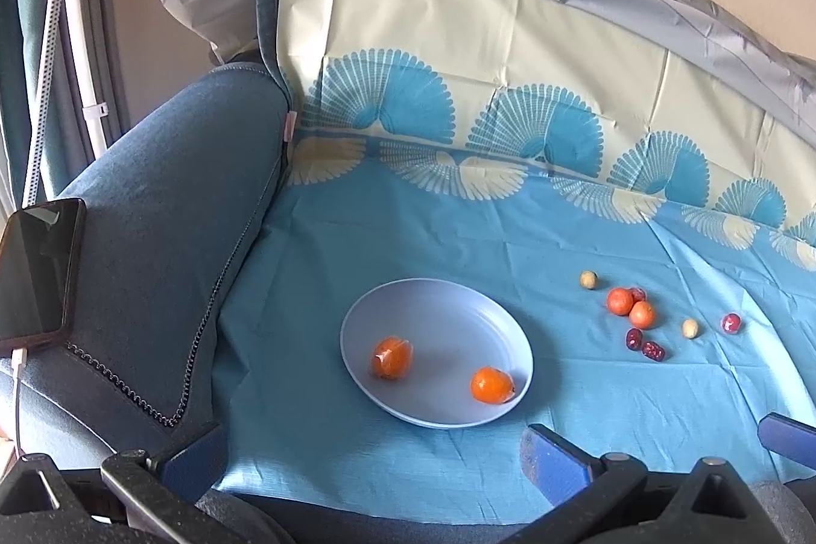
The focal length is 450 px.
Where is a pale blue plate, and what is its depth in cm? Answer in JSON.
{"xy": [458, 331], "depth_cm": 48.3}
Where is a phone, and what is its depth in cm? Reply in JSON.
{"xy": [29, 295], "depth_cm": 24.4}
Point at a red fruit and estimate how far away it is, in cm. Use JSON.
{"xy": [632, 339], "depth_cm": 49.2}
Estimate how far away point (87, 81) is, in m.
0.61
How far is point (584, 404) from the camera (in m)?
0.43
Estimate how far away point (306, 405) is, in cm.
39.9
